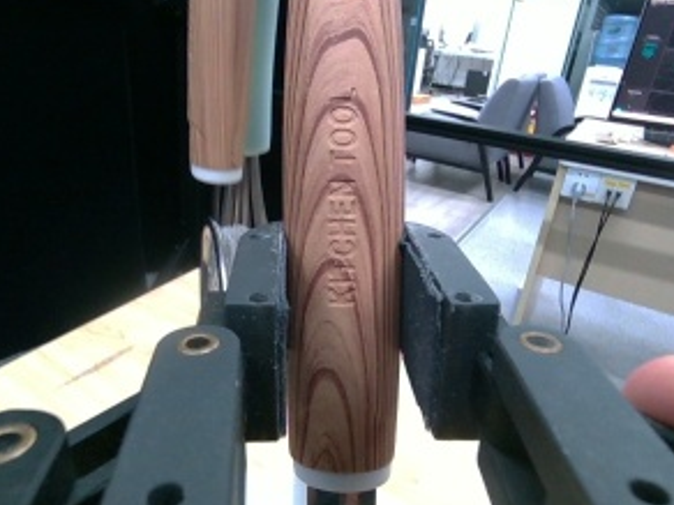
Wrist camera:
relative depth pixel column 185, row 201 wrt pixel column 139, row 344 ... 39.8 in.
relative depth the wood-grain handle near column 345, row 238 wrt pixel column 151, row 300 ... -20.8 in.
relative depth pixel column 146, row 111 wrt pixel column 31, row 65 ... 11.8 in.
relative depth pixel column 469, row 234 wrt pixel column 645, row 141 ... 50.0 in.
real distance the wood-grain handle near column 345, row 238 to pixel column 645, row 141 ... 63.8 in.
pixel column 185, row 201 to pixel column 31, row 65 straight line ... 23.5 in.
